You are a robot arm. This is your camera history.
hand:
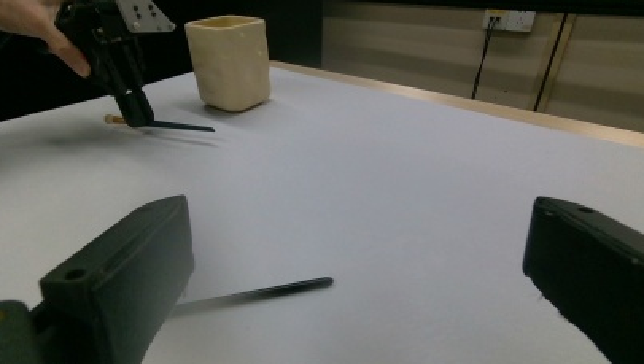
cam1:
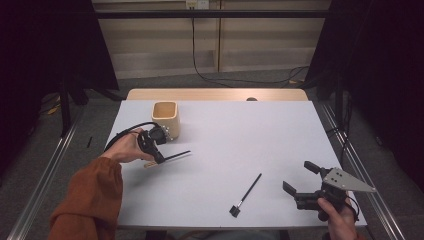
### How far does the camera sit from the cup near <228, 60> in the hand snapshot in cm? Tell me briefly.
About 43.1 cm.

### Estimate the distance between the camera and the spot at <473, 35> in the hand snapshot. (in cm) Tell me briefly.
Close to 135.6 cm.

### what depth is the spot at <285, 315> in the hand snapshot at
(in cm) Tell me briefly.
Estimated at 20.7 cm.

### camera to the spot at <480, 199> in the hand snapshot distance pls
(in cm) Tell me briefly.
Depth: 29.5 cm.

